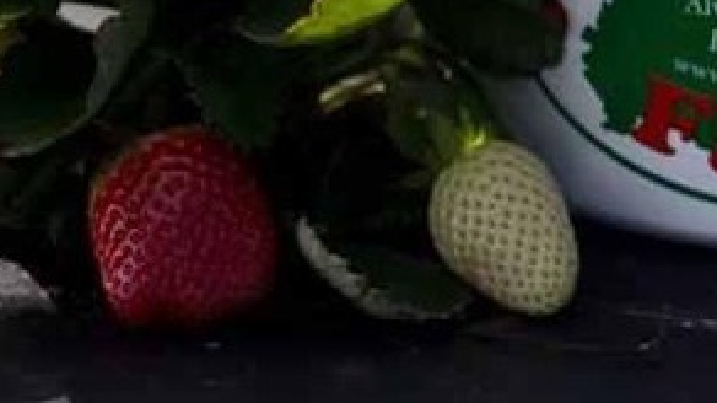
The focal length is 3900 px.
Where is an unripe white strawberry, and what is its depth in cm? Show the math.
Pixel: (507, 229)
Edge pixels: (462, 160), (556, 310)
Span in pixels = √((556 - 462)² + (310 - 160)²) = 177 px
Actual span ≈ 3.7 cm
Distance = focal length · actual span / span in pixels = 3900 · 3.7 / 177 = 81.5 cm
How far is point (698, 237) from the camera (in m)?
0.868
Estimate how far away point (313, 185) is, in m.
0.853
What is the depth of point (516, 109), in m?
0.890
